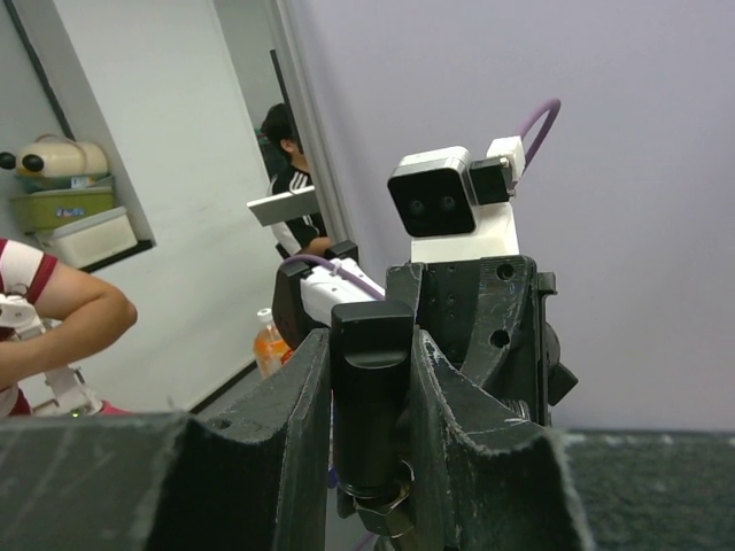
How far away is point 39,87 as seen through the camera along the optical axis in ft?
6.912

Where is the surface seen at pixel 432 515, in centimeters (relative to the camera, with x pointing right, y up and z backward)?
(1.0, -4.2, -8.0)

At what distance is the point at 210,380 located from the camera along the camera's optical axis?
2.553 meters

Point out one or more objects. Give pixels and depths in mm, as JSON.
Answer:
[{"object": "small black T-shaped fitting", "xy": [373, 390], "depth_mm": 132}]

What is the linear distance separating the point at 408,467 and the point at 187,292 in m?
2.537

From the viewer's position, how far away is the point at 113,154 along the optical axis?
7.258 ft

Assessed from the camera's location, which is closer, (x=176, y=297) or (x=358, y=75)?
(x=358, y=75)

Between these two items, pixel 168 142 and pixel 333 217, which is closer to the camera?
pixel 333 217

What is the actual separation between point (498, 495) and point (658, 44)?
58.0 centimetres

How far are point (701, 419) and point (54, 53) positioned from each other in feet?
9.221

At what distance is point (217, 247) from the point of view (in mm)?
2627

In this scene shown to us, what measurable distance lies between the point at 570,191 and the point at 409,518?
1.736 ft

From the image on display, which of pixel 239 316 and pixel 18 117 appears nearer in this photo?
pixel 18 117

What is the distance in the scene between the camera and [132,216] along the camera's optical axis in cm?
233.2

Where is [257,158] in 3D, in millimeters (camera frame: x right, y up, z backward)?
(-764, 795, -2901)

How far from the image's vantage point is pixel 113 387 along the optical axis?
2142mm

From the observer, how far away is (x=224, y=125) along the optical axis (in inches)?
106.35

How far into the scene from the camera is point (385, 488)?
0.147 metres
